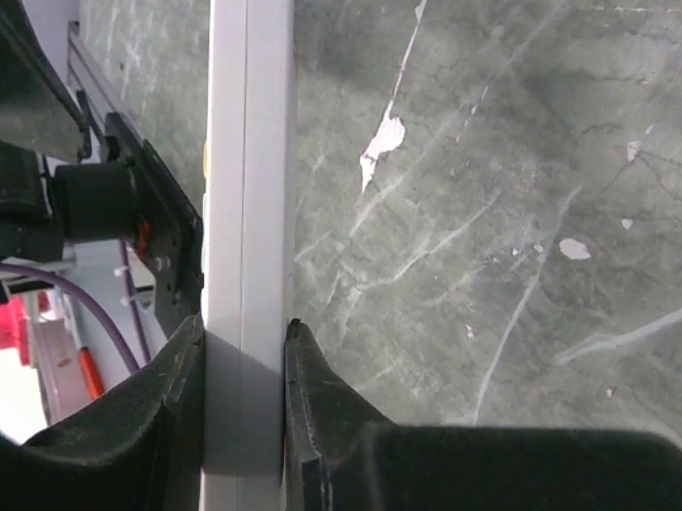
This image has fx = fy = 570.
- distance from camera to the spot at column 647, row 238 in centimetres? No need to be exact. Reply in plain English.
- From the viewpoint of this photo, the spot at column 647, row 238 is 14cm away.
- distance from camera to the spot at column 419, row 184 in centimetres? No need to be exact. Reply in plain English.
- From the viewpoint of this photo, the spot at column 419, row 184 is 20cm away.
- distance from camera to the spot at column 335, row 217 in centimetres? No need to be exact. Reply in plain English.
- From the viewpoint of this photo, the spot at column 335, row 217 is 24cm away.
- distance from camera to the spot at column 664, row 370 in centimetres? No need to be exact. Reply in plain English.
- From the viewpoint of this photo, the spot at column 664, row 370 is 14cm away.
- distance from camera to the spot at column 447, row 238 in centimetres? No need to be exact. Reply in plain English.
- From the viewpoint of this photo, the spot at column 447, row 238 is 19cm away.
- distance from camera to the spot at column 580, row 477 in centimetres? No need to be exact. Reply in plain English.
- From the viewpoint of this photo, the spot at column 580, row 477 is 3cm away.
